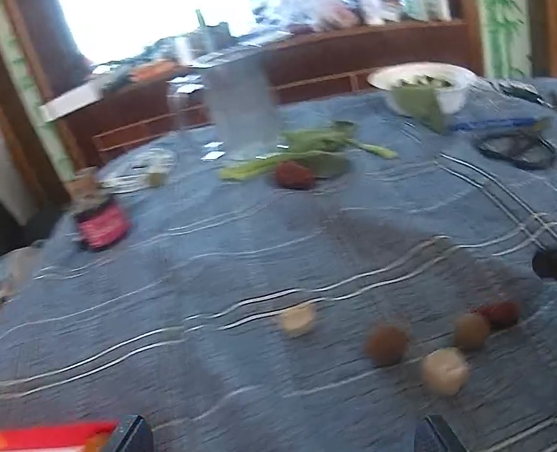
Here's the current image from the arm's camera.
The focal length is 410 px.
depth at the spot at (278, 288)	11.8 in
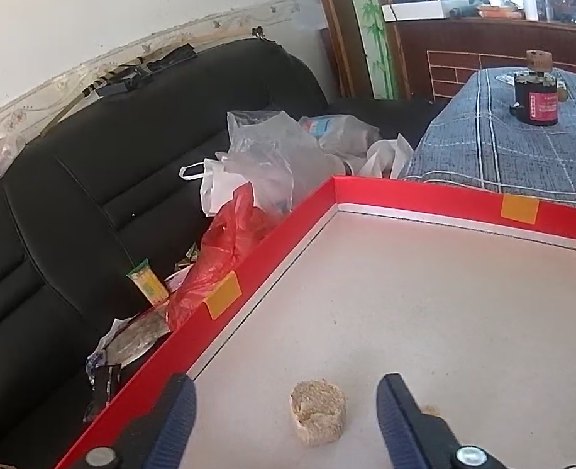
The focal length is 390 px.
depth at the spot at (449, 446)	2.8 in
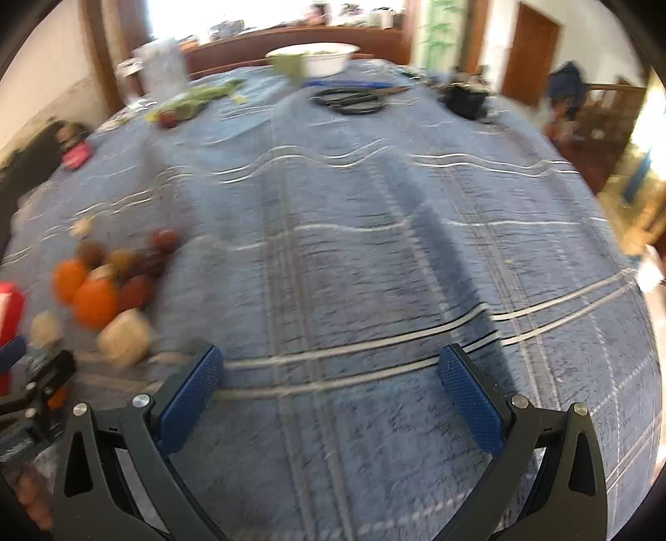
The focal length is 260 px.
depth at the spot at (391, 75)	13.9 in
